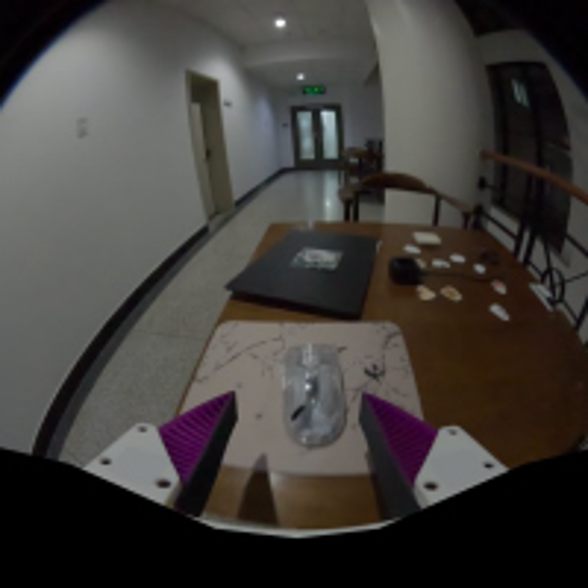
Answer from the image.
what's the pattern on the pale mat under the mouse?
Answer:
It has thin dark branch-like lines and splotches on a pale background.
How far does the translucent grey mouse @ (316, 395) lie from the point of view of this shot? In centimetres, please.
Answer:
23.4
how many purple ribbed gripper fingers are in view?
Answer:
Two.
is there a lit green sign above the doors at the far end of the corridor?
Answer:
Yes, a green sign is lit above the far doors.
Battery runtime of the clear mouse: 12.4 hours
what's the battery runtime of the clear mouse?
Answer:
The clear mouse's battery runtime is 12.4 hours.
